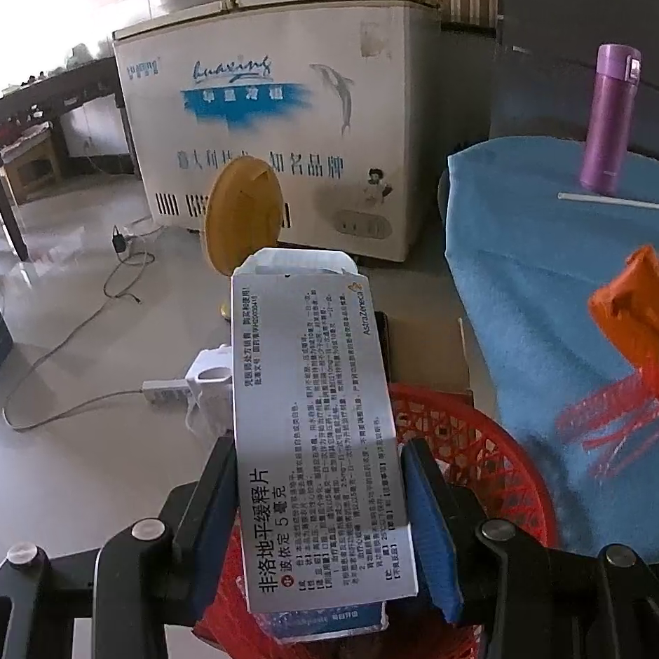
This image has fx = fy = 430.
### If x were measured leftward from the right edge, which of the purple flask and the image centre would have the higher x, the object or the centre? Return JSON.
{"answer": "the centre"}

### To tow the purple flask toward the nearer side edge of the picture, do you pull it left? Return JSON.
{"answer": "no"}

